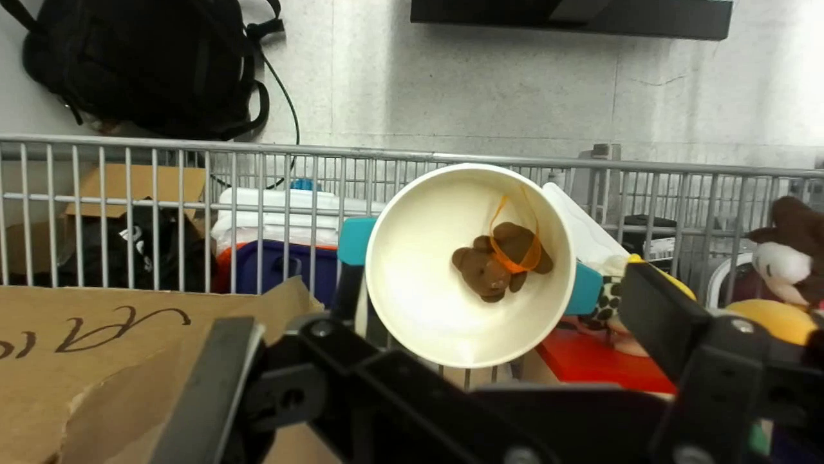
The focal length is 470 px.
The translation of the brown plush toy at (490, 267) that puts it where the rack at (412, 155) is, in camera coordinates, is 0.05 meters left, 0.08 meters up and 0.02 meters forward.
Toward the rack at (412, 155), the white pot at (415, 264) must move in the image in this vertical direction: up.
